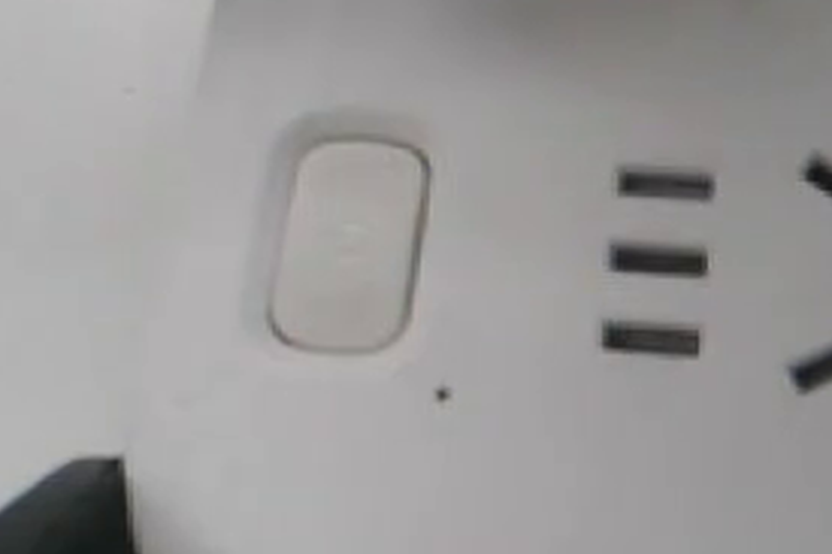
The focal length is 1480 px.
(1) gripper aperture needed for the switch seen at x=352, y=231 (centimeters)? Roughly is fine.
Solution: ~1 centimeter
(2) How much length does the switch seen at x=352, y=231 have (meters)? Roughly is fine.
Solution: ~0.02 meters
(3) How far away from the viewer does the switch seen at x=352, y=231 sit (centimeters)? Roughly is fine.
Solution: ~12 centimeters
